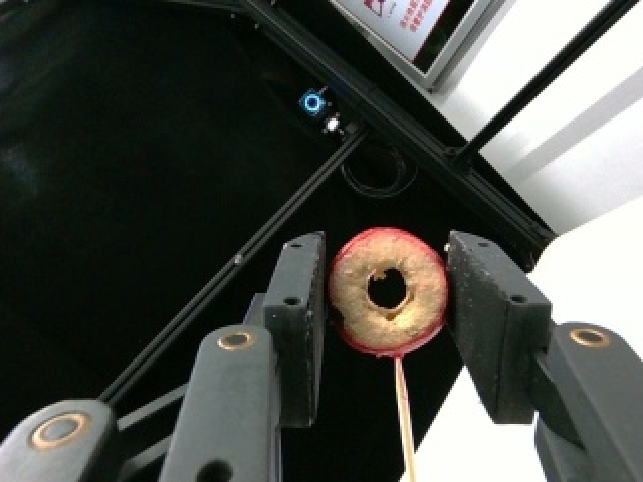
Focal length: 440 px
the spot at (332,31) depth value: 150 cm
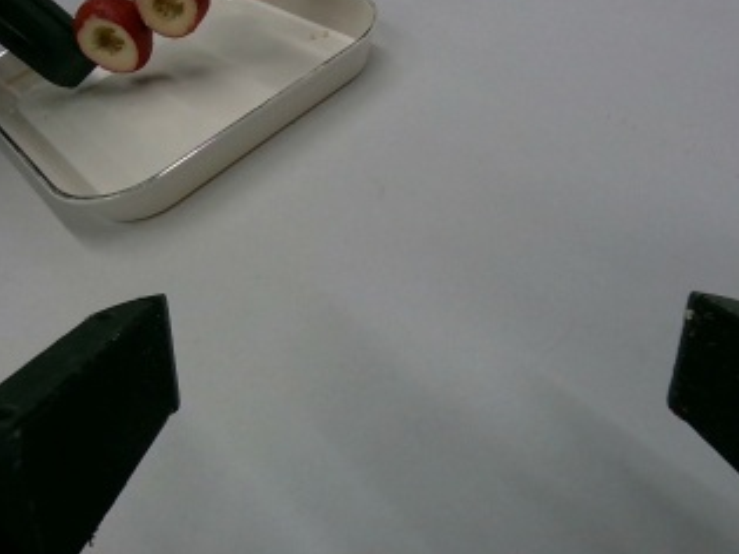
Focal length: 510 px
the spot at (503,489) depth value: 11 cm
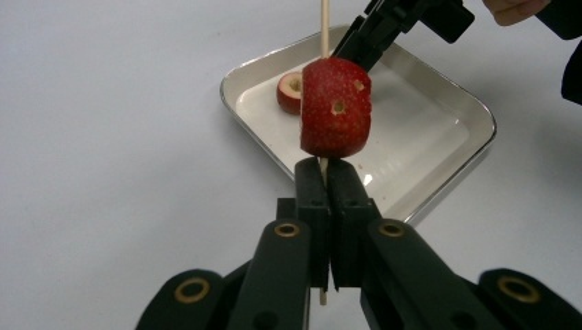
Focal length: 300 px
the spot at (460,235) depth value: 17 cm
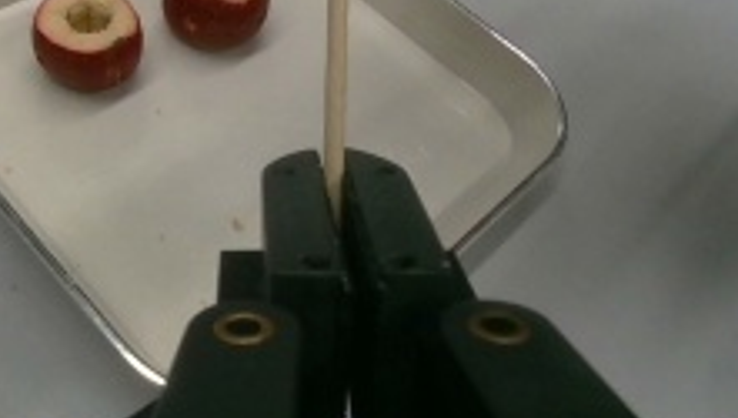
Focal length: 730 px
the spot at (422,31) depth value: 24 cm
